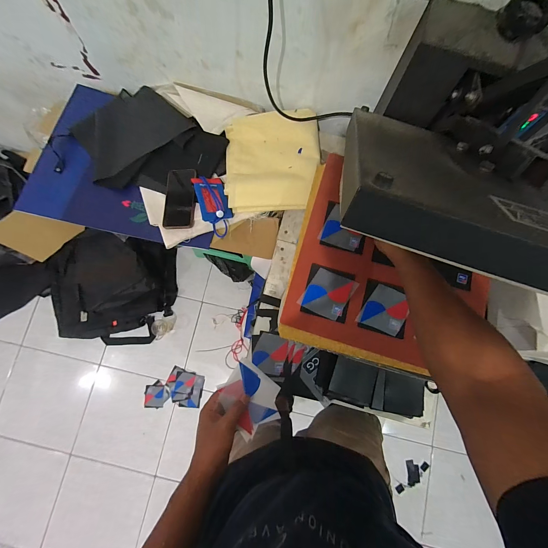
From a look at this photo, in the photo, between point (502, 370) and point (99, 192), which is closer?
point (502, 370)

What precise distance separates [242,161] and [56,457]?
5.187 ft

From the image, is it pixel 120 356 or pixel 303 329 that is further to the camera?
pixel 120 356

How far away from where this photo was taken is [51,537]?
3.537 ft

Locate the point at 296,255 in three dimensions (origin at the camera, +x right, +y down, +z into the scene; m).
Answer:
(0.047, -0.038, 0.519)

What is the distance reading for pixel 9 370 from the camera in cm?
121.8

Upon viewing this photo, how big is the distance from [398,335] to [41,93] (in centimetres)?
129.2

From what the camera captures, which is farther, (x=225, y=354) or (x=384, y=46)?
(x=225, y=354)

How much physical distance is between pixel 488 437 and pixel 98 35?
101.6 cm

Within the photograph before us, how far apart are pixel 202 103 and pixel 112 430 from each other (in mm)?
1407

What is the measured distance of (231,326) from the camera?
1.230 metres

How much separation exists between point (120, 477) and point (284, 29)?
1751 mm

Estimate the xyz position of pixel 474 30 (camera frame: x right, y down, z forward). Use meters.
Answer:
(0.315, -0.383, 0.395)

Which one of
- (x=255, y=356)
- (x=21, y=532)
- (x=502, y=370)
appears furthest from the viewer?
(x=21, y=532)

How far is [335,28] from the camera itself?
1.595 ft

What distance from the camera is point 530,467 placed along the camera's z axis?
187 millimetres

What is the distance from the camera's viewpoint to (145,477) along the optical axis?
1.200m

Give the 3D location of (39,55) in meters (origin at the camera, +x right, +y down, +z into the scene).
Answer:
(-0.651, -0.607, 0.697)

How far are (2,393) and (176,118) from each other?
60.00 inches

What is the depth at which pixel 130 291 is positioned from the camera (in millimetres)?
1115

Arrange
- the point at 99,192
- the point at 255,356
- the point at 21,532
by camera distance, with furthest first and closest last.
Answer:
the point at 21,532 → the point at 99,192 → the point at 255,356

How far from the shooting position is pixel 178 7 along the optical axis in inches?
21.03

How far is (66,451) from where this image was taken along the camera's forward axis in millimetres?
1192
